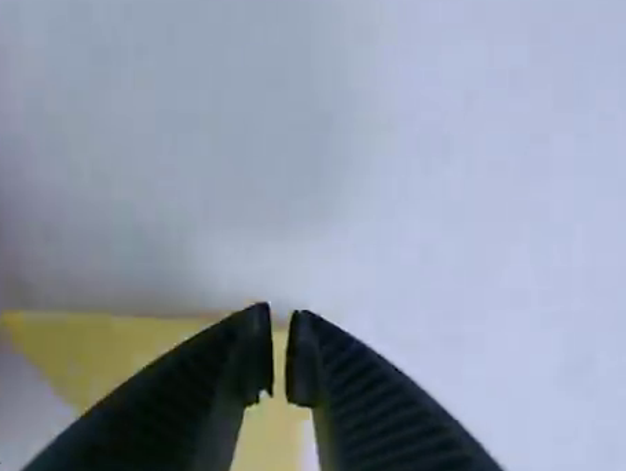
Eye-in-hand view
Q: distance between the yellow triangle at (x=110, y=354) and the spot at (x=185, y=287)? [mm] 22 millimeters
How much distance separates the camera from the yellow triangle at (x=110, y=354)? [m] 0.14 meters
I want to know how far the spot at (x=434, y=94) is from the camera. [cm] 15 centimeters
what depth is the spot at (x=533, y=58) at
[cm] 16 centimeters
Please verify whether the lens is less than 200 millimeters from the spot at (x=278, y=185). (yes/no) Yes
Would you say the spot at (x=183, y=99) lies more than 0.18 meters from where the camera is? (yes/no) No
